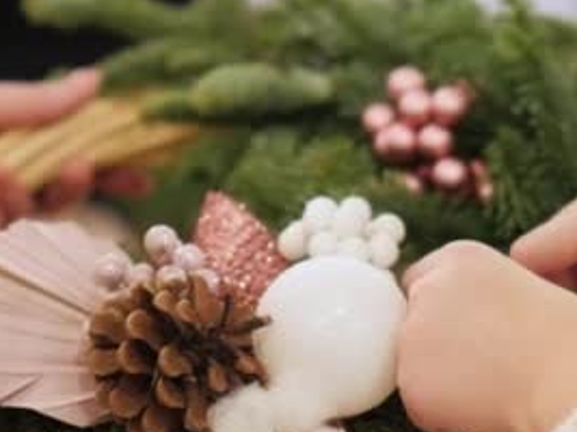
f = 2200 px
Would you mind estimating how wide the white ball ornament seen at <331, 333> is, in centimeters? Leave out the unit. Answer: 5.9
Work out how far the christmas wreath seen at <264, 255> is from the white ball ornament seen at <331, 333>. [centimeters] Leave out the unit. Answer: 6.5
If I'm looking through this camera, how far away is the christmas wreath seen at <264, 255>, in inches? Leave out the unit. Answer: 34.0
